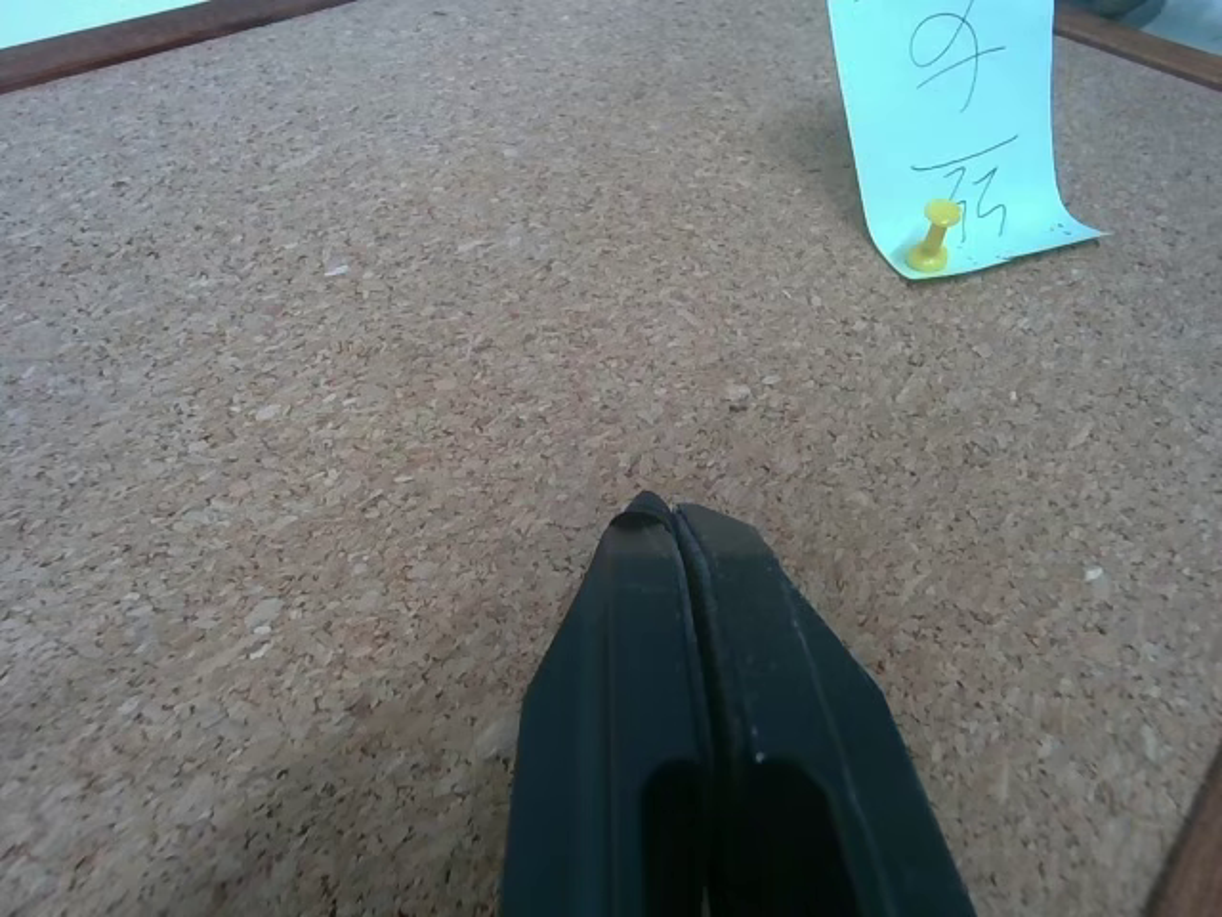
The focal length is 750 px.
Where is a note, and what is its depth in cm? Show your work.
Pixel: (944, 77)
Opposite edges: (852, 145), (1049, 105)
Apparent span = √((1049 − 852)² + (145 − 105)²) = 201 px
Actual span ≈ 4.4 cm
Depth = focal length × actual span / apparent span = 750 × 4.4 / 201 = 16.4 cm
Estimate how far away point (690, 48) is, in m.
0.206
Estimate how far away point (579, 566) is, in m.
0.102
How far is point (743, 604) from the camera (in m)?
0.074
